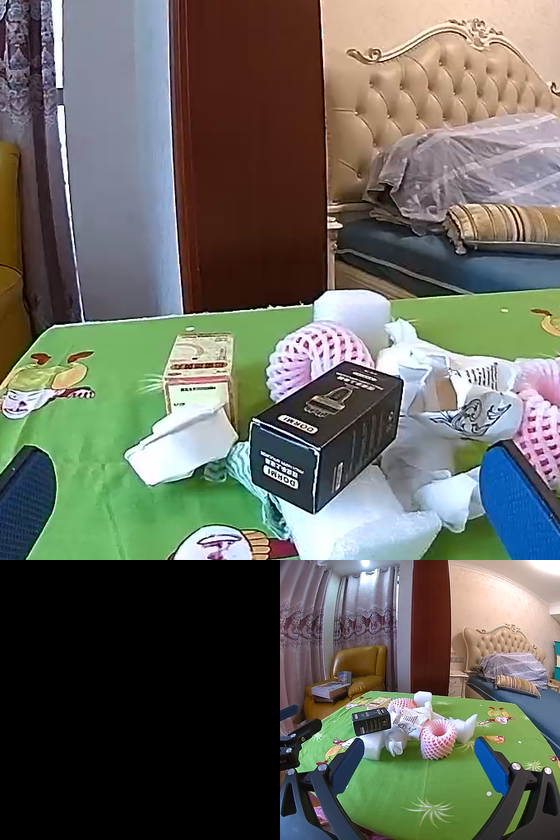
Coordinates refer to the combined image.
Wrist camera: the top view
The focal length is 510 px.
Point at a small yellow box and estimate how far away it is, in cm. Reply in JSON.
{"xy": [198, 377], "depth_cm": 36.3}
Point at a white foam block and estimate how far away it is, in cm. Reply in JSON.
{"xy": [361, 546], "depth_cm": 20.7}
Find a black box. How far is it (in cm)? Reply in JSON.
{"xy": [326, 435], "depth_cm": 21.8}
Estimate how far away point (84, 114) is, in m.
1.461
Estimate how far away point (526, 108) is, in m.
2.377
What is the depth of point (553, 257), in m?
1.411
